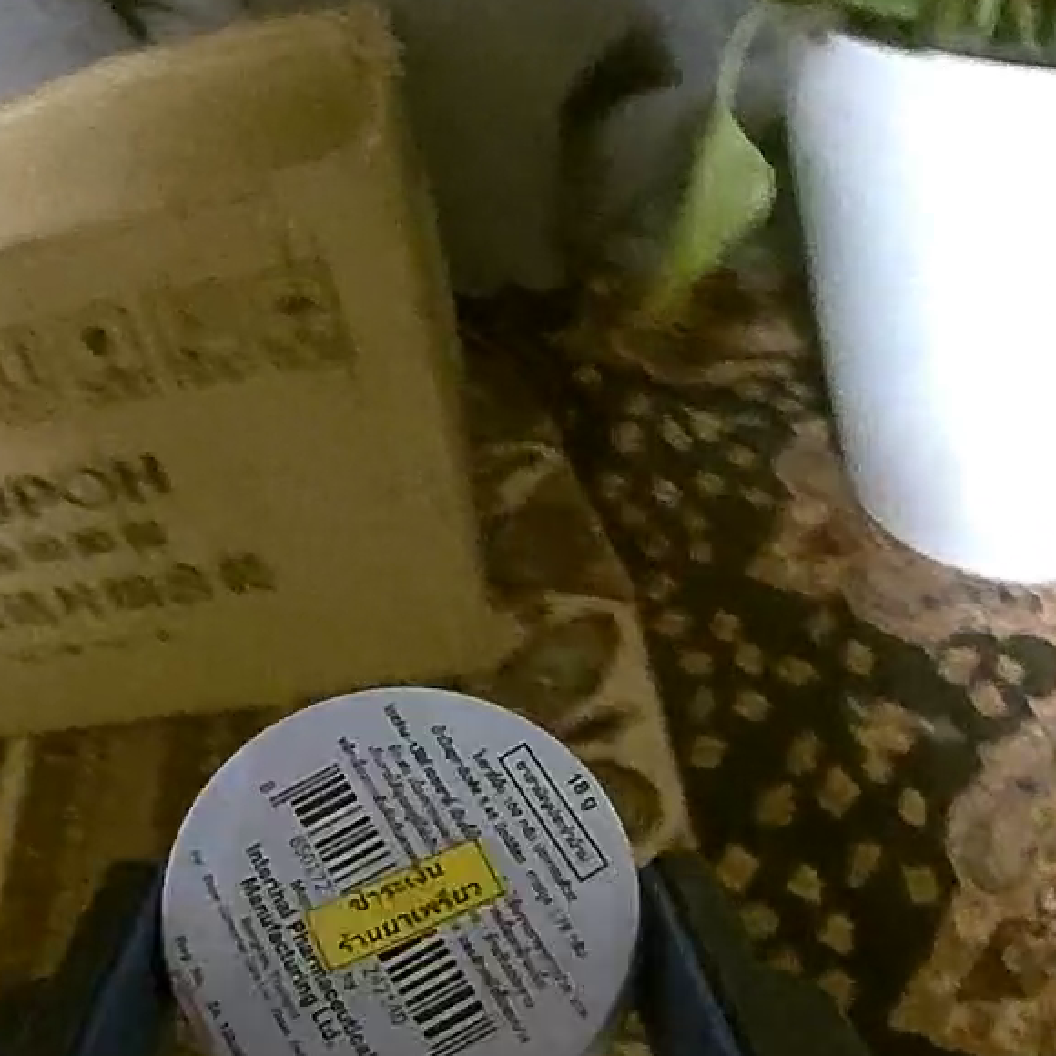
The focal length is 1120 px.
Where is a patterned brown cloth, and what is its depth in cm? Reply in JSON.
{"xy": [1016, 944], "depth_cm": 20.9}
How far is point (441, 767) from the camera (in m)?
0.111
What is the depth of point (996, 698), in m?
0.257
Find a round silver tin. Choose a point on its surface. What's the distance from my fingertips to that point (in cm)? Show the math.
Where the fingertips would meet: pixel (408, 897), depth ≈ 12.9 cm
Round silver tin: pixel (399, 924), depth ≈ 10.3 cm
Forward = object depth - fingertip depth = 10.3 - 12.9 = -2.6 cm
Right of the fingertips ≈ -0.1 cm
Down from the fingertips ≈ -0.5 cm
Straight-line distance = √(forward² + right² + down²) = √((-2.6)² + (-0.1)² + (-0.5)²) = 2.6 cm
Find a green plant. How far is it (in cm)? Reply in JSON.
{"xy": [1036, 288], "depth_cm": 21.5}
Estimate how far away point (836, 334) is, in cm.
28.2
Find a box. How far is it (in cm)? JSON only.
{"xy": [90, 470], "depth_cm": 24.9}
